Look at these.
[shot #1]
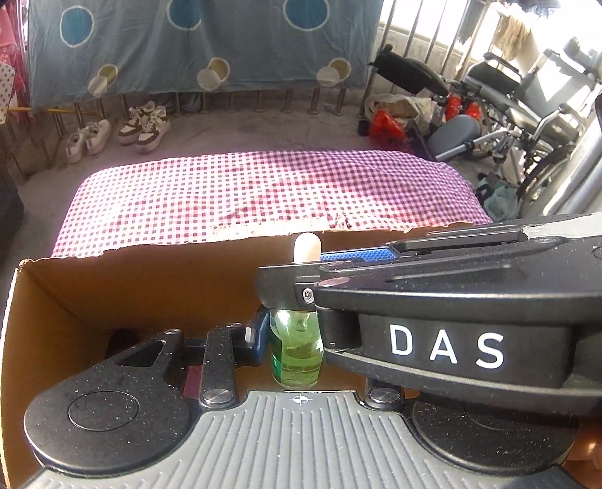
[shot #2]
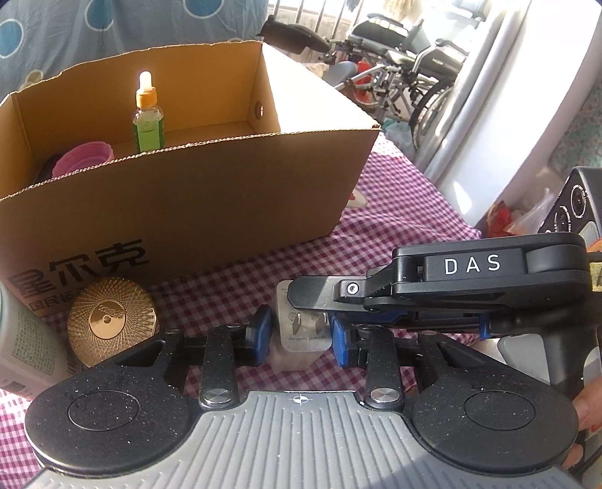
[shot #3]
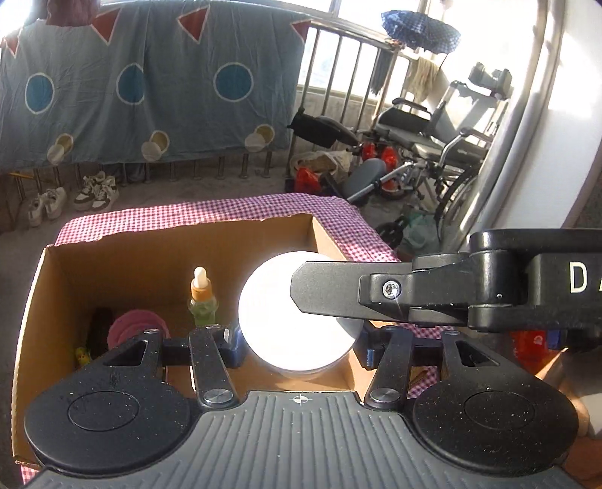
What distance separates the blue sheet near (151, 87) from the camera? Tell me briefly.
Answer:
Approximately 104.3 centimeters.
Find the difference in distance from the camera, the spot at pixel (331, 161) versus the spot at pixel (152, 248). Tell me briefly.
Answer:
Close to 123.8 centimeters.
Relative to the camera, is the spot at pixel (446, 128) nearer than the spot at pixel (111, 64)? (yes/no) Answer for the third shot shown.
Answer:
no
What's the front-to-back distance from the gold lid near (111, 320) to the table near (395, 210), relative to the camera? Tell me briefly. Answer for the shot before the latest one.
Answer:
Estimated 17.2 centimeters.
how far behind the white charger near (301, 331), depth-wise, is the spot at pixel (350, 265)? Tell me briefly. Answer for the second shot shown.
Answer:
Just about 10.4 centimeters.
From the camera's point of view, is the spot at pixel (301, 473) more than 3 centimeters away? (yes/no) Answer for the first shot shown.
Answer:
yes
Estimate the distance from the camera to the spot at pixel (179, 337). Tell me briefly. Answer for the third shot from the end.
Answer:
I'd say 9.0 centimeters.
